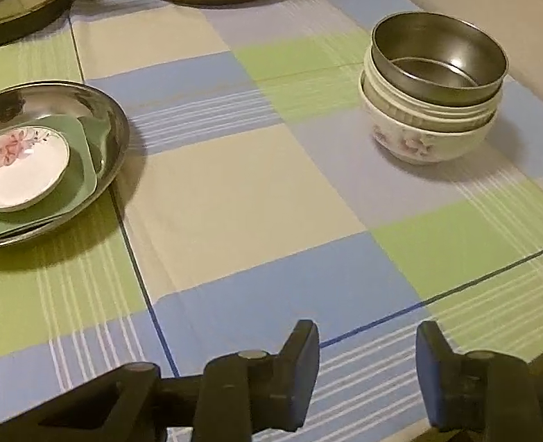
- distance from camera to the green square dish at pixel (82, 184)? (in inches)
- I'd say 16.7 inches.
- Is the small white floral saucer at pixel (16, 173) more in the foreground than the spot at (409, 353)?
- Nope.
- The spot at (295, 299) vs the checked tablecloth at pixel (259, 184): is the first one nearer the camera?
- Yep.
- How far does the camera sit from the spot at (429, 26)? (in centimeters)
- It's about 42.5 centimeters away.
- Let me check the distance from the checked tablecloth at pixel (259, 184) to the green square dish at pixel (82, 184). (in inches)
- Straight line: 6.1 inches.
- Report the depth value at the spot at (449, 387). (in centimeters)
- Its depth is about 9.7 centimeters.
